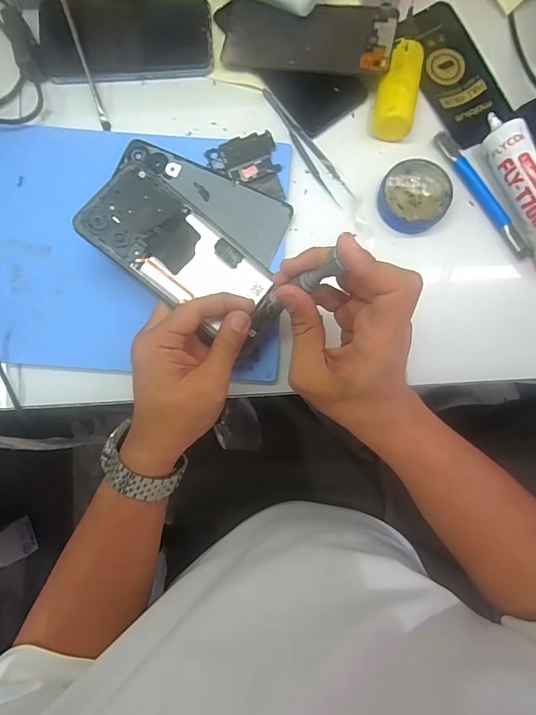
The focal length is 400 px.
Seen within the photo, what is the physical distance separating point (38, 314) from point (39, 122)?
0.611 ft

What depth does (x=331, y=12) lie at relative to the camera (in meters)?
0.37

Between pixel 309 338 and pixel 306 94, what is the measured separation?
257mm

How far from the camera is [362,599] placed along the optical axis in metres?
0.31

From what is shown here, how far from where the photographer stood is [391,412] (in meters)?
0.28

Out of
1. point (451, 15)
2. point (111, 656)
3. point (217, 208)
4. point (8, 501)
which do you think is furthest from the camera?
point (8, 501)

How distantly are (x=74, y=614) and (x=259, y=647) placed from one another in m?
0.16

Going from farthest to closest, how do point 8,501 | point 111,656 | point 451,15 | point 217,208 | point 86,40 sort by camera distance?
point 8,501 → point 86,40 → point 451,15 → point 217,208 → point 111,656

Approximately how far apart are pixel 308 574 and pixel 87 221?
0.32 metres

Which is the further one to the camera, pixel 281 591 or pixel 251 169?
pixel 251 169

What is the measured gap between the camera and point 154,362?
0.28 metres

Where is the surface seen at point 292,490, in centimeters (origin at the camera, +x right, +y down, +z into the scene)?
(3.1, 17.0, 51.2)

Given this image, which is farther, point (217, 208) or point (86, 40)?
point (86, 40)

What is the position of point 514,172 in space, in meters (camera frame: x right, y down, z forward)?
(0.214, -0.161, 0.349)

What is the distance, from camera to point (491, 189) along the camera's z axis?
372 millimetres

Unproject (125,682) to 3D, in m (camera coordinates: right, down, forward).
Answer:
(-0.084, 0.193, 0.238)

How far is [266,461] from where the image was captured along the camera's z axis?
511 millimetres

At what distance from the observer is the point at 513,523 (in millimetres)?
303

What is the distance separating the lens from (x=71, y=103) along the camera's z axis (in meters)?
0.38

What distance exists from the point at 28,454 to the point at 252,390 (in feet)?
3.20

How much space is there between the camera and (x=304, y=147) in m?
0.38

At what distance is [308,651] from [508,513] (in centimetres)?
17.9

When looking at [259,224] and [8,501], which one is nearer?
[259,224]
